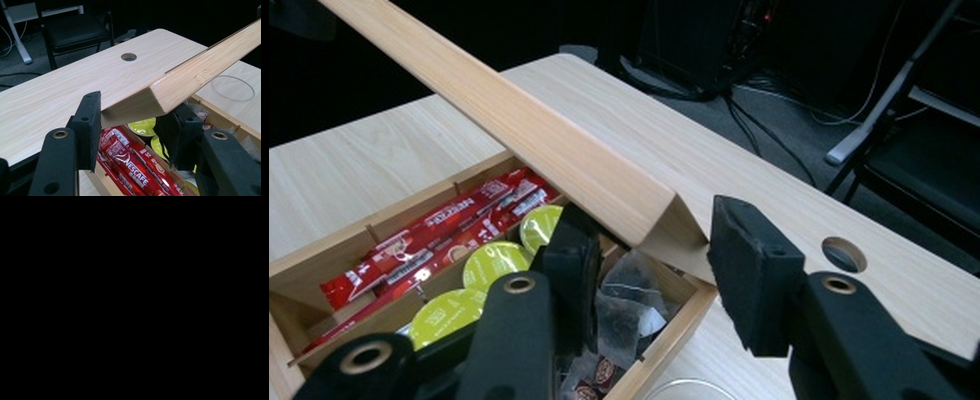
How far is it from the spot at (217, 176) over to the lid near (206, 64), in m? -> about 0.048 metres
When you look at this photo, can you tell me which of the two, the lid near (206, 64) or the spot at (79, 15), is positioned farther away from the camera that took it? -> the spot at (79, 15)
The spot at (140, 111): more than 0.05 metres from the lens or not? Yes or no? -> yes
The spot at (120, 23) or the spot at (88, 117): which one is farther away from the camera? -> the spot at (120, 23)
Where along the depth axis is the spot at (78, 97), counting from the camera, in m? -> about 0.420 metres
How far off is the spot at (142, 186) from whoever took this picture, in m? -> about 0.213 metres
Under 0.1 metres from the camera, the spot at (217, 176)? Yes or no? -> yes
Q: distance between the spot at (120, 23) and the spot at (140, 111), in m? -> about 1.844 metres
